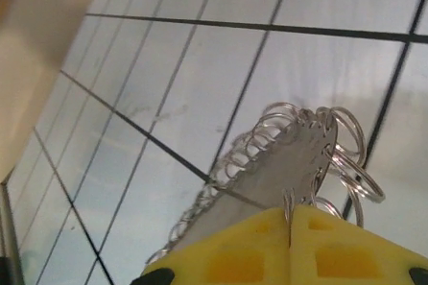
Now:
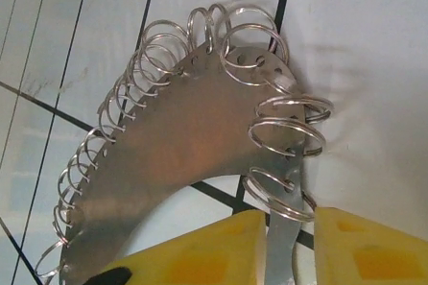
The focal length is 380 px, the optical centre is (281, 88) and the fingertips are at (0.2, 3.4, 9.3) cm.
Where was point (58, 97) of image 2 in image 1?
[153, 124]
